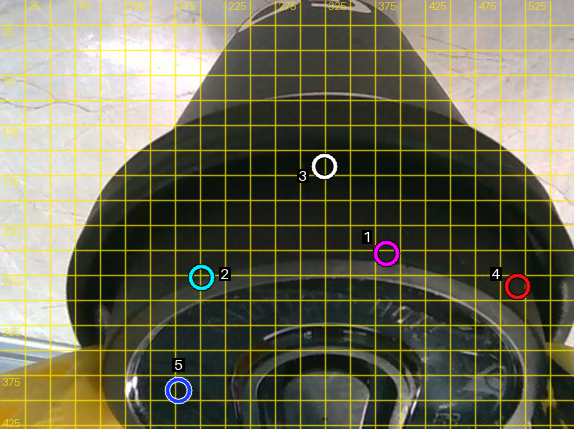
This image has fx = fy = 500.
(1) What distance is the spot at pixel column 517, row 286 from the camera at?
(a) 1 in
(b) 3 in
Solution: b
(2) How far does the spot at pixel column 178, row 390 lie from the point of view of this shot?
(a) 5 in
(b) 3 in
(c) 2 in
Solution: b
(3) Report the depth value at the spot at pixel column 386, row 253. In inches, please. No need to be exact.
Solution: 2 in
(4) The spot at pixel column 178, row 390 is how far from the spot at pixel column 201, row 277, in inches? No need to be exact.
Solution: 1 in
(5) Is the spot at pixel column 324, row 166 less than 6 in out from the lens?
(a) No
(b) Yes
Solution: b
